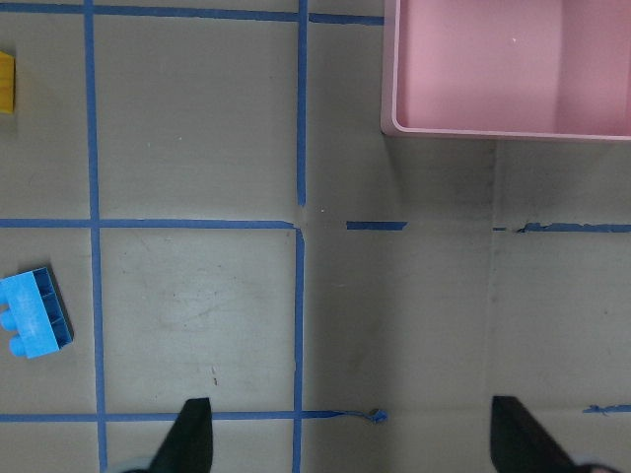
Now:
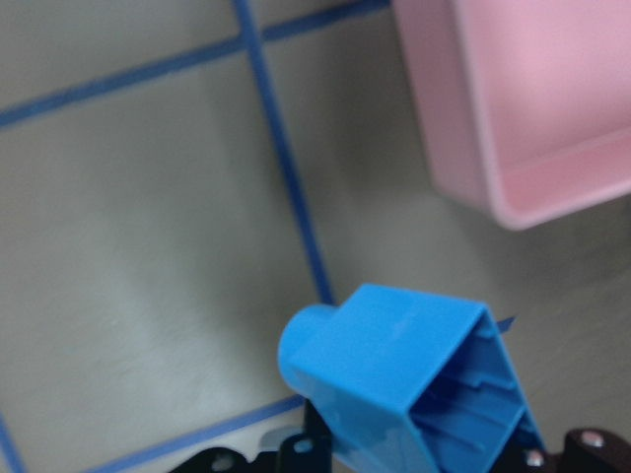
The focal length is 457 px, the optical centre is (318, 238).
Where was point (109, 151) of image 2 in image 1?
[189, 65]
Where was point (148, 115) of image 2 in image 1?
[216, 54]
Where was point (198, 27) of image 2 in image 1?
[259, 18]
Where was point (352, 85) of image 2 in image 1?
[329, 75]
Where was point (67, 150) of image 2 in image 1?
[168, 56]
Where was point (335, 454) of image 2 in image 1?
on the gripper
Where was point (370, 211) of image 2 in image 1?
[318, 147]
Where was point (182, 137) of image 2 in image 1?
[230, 71]
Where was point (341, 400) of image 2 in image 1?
on the gripper
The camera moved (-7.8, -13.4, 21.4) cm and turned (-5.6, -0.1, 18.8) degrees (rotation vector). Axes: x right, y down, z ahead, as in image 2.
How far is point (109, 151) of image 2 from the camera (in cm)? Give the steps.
Match in image 1: (189, 65)
Lens distortion: small
Corrected for the turn = (189, 65) rotated by (5.6, 0.1, -18.8) degrees = (127, 66)
Disparity in y = 66 - 151 = -85 px
Pixels from centre = 66 - 238 = -172 px
Depth = (focal length * move down - pixels from centre * move ahead) / disparity = (457 * (-13.4) - (-172) * 21.4) / (-85) = (-6123.8 - (-3680.8)) / (-85) = -2443 / (-85) = 28.7 cm
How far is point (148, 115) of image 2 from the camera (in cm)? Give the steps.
Match in image 1: (216, 54)
Lens distortion: small
Corrected for the turn = (216, 54) rotated by (5.6, 0.1, -18.8) degrees = (149, 46)
Disparity in y = 46 - 115 = -69 px
Pixels from centre = 46 - 238 = -192 px
Depth = (focal length * move down - pixels from centre * move ahead) / disparity = (457 * (-13.4) - (-192) * 21.4) / (-69) = (-6123.8 - (-4108.8)) / (-69) = -2015 / (-69) = 29.2 cm
